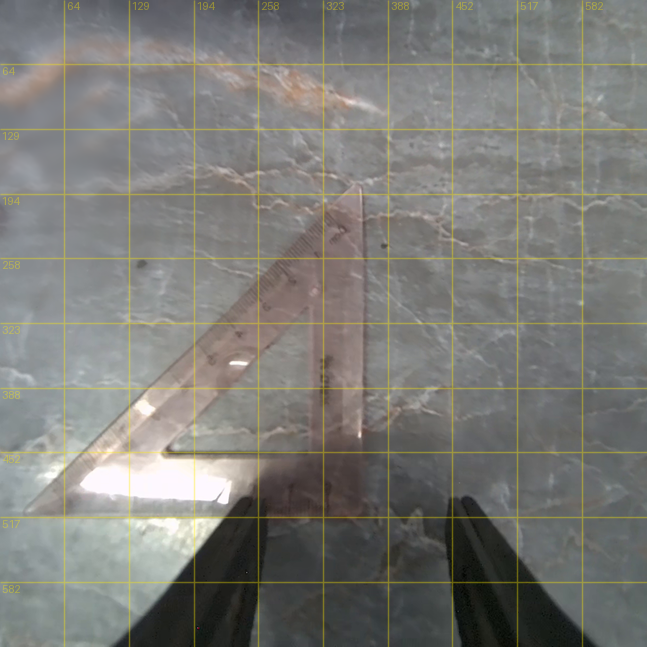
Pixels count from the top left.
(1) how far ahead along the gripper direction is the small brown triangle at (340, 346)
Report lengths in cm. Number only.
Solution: 2.8
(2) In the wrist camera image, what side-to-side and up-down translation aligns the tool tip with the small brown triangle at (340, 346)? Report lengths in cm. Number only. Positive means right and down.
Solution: -0.4, -3.3
